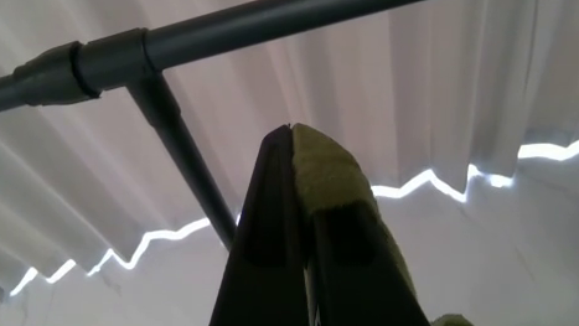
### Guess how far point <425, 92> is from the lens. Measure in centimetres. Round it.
Point <425, 92> sits about 114 centimetres away.

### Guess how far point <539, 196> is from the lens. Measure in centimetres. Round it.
Point <539, 196> sits about 131 centimetres away.

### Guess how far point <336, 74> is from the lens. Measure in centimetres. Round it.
Point <336, 74> sits about 106 centimetres away.

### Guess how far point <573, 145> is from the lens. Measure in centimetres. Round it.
Point <573, 145> sits about 136 centimetres away.

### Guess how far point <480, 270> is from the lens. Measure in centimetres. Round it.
Point <480, 270> sits about 121 centimetres away.

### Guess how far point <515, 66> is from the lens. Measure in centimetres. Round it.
Point <515, 66> sits about 107 centimetres away.

